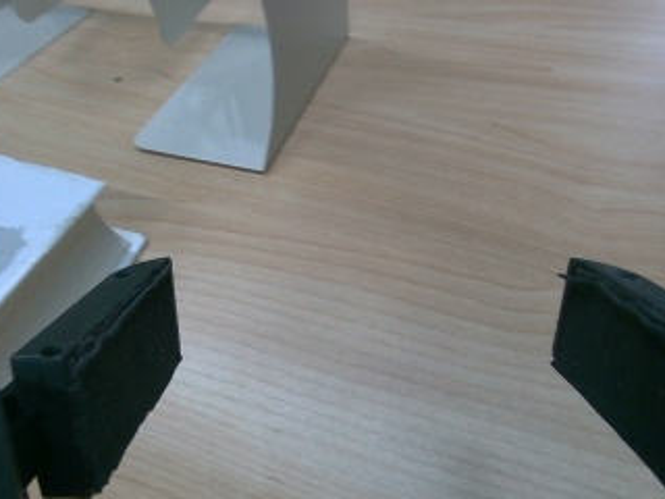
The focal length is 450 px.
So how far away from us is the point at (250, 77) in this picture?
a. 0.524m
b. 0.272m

b. 0.272m

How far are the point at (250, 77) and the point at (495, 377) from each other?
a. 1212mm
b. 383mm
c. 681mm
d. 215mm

d. 215mm

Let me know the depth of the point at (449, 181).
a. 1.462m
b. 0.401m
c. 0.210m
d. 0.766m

c. 0.210m

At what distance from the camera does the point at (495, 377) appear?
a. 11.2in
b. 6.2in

b. 6.2in

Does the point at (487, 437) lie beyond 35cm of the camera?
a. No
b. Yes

a. No

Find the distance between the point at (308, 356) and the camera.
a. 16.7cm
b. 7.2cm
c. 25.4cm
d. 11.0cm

a. 16.7cm

